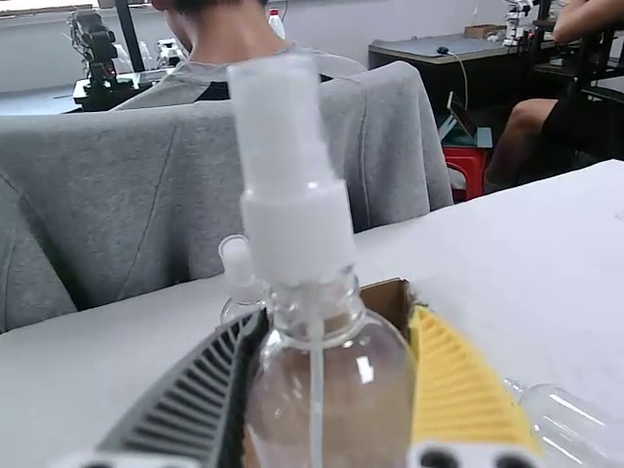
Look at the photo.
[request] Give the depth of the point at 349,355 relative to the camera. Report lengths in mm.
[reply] ~103 mm
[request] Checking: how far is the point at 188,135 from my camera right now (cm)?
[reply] ~43.0 cm
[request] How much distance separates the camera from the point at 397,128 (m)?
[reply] ~0.527 m
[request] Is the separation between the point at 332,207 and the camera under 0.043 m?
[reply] no
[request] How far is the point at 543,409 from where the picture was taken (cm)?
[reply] ~31.9 cm
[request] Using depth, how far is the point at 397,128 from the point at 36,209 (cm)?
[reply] ~39.4 cm
